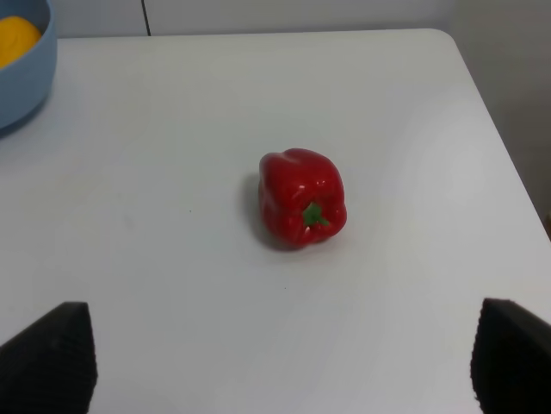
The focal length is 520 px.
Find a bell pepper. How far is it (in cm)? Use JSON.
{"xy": [301, 197], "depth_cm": 41.8}
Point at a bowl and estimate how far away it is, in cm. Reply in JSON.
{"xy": [22, 73], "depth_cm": 47.8}
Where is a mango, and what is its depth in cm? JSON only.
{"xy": [15, 36], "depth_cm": 52.6}
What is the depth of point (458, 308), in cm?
42.1
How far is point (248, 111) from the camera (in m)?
0.577
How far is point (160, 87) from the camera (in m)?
0.603
